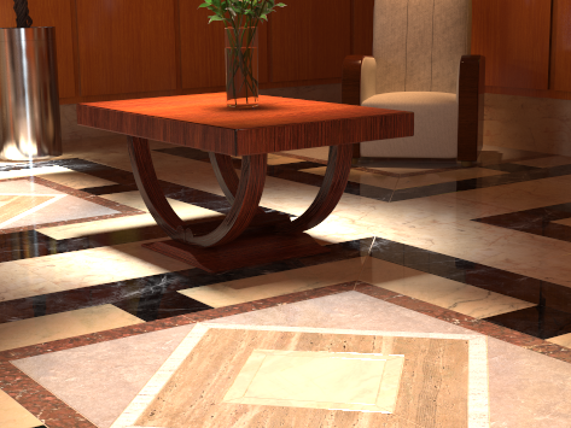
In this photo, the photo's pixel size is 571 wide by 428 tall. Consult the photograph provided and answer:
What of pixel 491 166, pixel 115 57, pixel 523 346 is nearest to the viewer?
pixel 523 346

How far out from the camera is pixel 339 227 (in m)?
4.39

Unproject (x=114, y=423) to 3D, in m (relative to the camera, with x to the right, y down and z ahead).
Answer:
(-0.38, 0.47, 2.37)

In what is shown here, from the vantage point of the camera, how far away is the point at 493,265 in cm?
374

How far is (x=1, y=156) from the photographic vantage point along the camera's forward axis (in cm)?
645

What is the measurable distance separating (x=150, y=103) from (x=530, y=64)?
9.62 ft

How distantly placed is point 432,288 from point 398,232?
33.4 inches

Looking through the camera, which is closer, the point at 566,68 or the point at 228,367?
the point at 228,367

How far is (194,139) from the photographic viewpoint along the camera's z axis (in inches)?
136

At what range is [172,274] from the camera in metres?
3.67

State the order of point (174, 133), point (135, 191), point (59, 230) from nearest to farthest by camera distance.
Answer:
1. point (174, 133)
2. point (59, 230)
3. point (135, 191)

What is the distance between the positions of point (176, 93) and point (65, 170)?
1956 millimetres

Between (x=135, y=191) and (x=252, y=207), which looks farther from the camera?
(x=135, y=191)

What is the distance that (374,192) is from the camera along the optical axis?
16.9 feet

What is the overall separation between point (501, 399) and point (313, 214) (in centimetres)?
146

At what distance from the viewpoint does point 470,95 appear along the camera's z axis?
5755 millimetres

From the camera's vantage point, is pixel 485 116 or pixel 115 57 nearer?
pixel 485 116

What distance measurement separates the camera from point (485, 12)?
653 cm

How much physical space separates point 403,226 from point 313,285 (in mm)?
987

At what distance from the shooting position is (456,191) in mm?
5165

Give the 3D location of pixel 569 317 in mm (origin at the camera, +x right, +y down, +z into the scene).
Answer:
(817, 300, 3137)

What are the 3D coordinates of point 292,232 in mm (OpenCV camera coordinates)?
(26, 67, 3964)

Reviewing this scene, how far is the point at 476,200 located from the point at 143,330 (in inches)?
90.8
